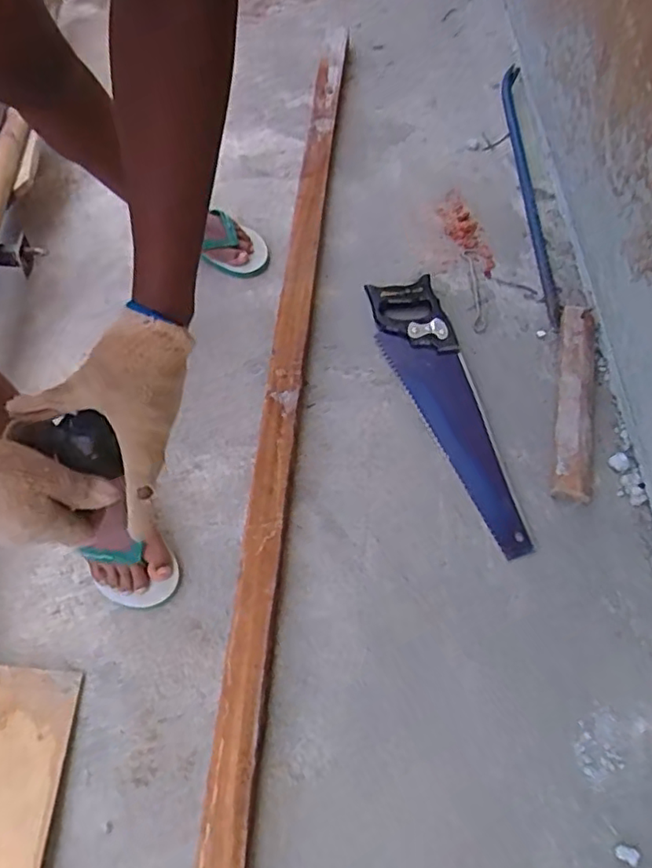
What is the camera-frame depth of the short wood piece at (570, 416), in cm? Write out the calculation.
Opposite edges: (577, 306), (572, 501)
Real size across the line of sight ≈ 30.7 cm
Size in the image = √((577 - 572)² + (501 - 306)²) = 195 px
Focal length ≈ 620 px
Distance from the camera = focal length × real size / size in the image = 620 × 30.7 / 195 = 97.6 cm
